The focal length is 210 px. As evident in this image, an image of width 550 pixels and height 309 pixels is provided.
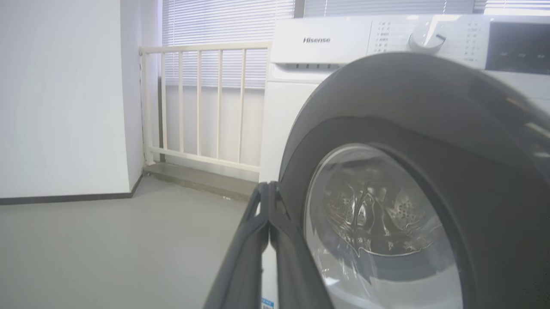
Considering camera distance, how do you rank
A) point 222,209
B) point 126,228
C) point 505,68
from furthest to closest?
point 222,209, point 126,228, point 505,68

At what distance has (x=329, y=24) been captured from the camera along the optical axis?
0.393 m

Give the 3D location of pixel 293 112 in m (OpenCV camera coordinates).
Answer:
(0.041, -0.079, 0.438)

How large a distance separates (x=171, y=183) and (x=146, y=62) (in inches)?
34.36

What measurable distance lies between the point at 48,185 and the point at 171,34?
1206 millimetres

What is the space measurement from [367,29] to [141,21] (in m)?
1.580

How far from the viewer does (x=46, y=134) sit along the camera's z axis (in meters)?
1.111

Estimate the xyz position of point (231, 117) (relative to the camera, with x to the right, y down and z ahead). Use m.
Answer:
(-0.272, -0.214, 1.362)

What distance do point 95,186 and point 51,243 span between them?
17.77 inches

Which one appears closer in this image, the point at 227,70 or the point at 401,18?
the point at 401,18

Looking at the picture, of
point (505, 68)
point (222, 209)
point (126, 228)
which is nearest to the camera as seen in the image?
point (505, 68)

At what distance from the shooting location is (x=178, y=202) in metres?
1.318

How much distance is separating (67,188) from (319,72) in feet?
5.124

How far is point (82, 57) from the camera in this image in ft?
3.548

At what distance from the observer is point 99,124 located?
1180 millimetres

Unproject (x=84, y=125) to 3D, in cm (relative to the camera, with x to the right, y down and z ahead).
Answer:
(-105.9, -14.6, 115.8)

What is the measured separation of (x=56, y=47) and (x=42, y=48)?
0.058 m

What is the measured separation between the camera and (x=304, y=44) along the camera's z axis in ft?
1.354

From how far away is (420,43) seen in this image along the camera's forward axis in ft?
1.114

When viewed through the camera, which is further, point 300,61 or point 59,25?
point 59,25

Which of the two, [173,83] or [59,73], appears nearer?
[59,73]

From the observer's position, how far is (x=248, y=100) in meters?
1.302

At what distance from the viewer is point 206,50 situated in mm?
1322
